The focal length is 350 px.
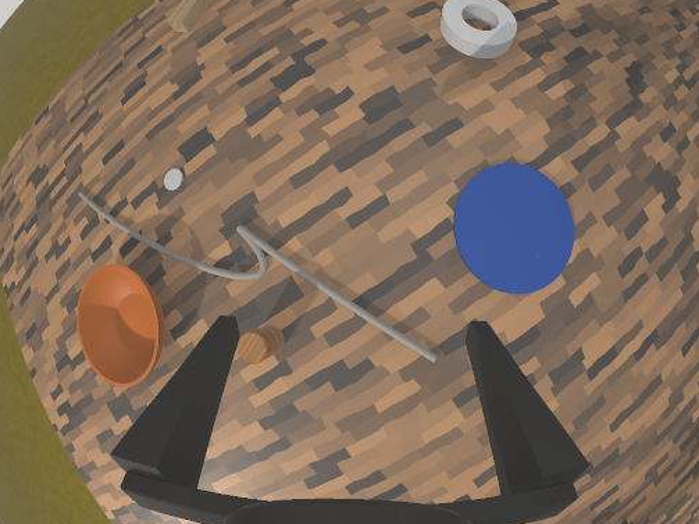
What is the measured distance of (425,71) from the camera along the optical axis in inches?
9.50

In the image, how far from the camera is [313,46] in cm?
25.4

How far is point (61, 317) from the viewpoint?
10.54 inches

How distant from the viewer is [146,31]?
11.11 inches

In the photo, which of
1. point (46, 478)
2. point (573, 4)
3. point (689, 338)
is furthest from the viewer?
point (46, 478)

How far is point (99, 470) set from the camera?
253mm

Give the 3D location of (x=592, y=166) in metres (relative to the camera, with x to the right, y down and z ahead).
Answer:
(0.193, -0.076, 0.221)

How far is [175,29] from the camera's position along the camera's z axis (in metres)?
0.272

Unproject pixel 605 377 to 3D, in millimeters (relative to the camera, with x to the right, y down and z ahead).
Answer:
(200, 90, 209)

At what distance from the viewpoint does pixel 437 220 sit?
0.233 metres

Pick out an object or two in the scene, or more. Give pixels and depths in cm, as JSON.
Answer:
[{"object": "coaster", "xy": [513, 228], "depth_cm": 22.2}, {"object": "coin", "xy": [173, 179], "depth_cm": 25.7}, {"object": "cylinder", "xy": [260, 344], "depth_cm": 20.3}, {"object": "bowl", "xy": [120, 325], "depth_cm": 25.3}, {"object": "block", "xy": [189, 11], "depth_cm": 25.6}]

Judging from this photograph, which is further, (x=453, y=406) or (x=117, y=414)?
(x=117, y=414)

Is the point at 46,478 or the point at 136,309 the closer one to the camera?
the point at 136,309

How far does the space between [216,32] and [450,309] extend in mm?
326

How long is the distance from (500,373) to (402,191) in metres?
0.165

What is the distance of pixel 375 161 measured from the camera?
241mm

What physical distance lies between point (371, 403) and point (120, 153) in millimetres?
313

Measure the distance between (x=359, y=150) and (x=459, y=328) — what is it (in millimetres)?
144
